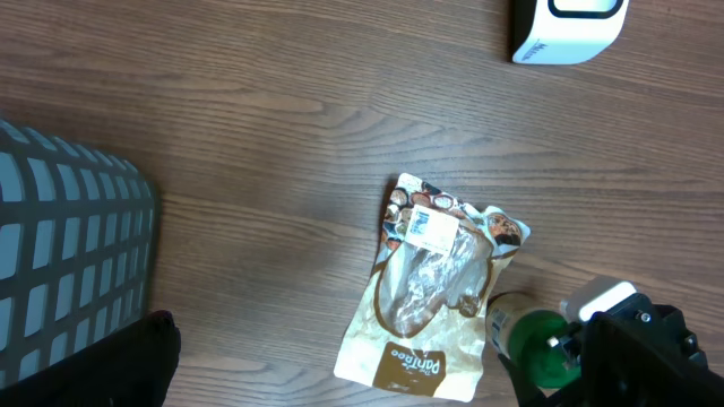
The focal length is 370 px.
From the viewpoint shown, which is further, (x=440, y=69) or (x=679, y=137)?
(x=679, y=137)

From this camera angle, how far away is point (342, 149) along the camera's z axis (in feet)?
1.28

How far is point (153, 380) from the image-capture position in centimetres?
8.4

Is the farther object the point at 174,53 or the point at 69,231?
the point at 174,53

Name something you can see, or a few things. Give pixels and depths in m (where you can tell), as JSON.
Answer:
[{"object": "jar", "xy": [532, 338], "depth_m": 0.319}, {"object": "scanner", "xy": [566, 27], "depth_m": 0.341}, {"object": "grey mesh basket", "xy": [57, 260]}, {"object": "bag", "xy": [436, 287], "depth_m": 0.382}]

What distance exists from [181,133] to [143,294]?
0.17 m

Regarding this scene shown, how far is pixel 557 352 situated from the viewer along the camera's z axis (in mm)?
294

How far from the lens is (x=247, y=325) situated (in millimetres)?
391

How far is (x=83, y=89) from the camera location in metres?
0.37

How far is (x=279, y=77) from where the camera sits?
38.2 centimetres

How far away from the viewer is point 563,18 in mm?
337

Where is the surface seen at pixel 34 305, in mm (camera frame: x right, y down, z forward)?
(-178, 54, 195)

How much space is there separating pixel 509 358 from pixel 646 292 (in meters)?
0.21

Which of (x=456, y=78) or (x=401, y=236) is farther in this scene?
(x=456, y=78)

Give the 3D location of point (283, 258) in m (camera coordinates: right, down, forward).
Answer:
(-0.086, 0.057, 0.390)

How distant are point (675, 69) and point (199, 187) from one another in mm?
546

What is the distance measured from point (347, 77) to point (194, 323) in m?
0.31

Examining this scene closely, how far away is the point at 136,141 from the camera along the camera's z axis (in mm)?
373
